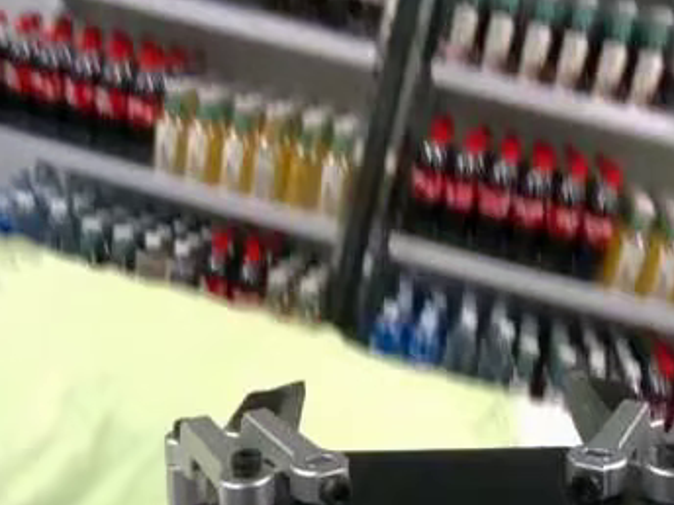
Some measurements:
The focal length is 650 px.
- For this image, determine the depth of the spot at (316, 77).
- ~4.3 feet
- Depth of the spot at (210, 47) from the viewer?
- ~4.4 feet
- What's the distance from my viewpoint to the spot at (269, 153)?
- ~3.8 feet
